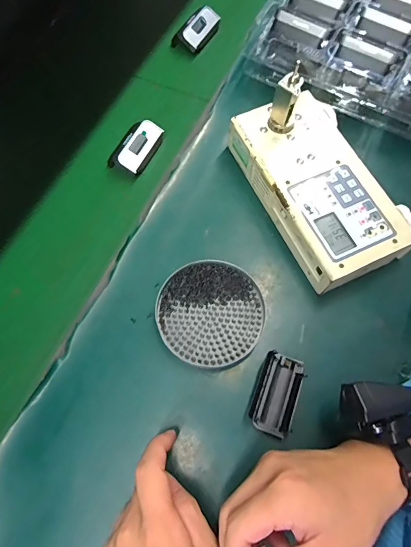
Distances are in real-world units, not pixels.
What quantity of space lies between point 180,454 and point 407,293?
0.30 meters

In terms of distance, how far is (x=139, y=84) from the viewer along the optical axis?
0.55m

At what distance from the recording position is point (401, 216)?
0.40m

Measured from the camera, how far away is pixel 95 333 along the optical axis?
39.9 centimetres

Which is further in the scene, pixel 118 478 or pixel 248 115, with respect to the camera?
pixel 248 115

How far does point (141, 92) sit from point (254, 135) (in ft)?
0.68

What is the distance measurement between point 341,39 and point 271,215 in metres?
0.23

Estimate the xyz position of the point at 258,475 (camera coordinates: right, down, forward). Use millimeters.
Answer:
(40, 153, 283)

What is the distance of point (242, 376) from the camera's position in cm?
38.2

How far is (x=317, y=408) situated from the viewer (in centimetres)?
37.0

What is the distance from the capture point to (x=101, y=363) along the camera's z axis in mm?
390

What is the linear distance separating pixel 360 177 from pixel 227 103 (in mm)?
209

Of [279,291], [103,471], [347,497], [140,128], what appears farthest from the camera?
[140,128]

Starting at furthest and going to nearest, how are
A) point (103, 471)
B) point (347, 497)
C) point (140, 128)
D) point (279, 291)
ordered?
point (140, 128) > point (279, 291) > point (103, 471) > point (347, 497)

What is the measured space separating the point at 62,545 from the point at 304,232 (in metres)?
0.37

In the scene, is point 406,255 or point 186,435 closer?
point 186,435

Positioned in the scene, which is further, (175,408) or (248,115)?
(248,115)

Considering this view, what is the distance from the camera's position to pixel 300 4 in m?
0.48

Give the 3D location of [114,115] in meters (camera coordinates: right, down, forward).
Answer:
(-0.127, -0.220, 0.519)

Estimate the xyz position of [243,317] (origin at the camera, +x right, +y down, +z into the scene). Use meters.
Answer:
(0.041, 0.047, 0.399)

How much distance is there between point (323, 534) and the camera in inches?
10.00

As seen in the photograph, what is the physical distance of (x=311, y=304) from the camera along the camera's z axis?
414mm

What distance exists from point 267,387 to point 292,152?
261mm
